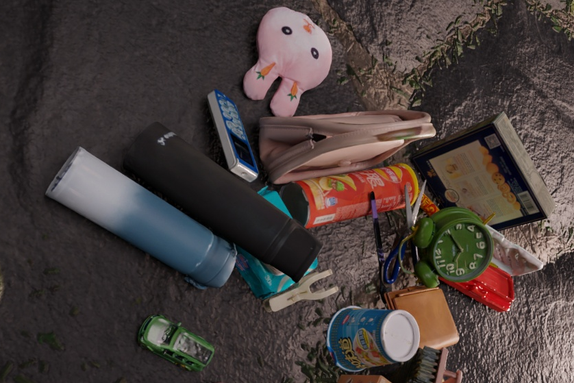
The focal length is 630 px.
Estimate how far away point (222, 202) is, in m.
0.726
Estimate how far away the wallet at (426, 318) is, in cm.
97.7
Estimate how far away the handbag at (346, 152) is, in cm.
83.7
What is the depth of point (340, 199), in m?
0.887
